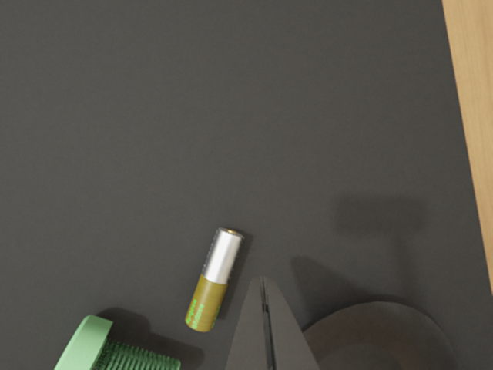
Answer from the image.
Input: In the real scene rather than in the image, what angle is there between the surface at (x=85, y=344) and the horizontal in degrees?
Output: 44°
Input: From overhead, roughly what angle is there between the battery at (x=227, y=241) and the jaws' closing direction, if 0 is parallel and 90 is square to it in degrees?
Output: 70°
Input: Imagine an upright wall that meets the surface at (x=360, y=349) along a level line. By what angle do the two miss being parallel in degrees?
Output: 90°
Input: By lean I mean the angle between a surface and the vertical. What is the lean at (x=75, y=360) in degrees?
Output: 70°
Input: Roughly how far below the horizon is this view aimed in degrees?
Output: 76°
